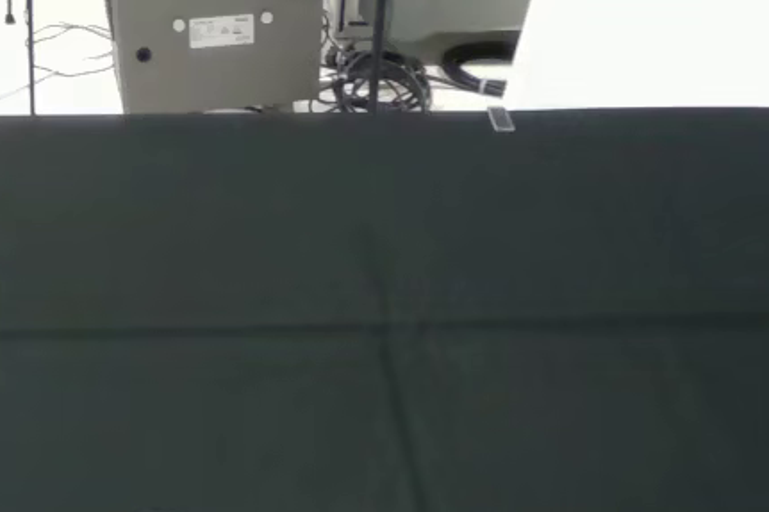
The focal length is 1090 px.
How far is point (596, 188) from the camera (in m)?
0.95
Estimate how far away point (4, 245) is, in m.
0.88
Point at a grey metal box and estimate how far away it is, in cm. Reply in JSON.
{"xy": [207, 47], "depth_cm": 201.7}
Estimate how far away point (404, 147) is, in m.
1.01
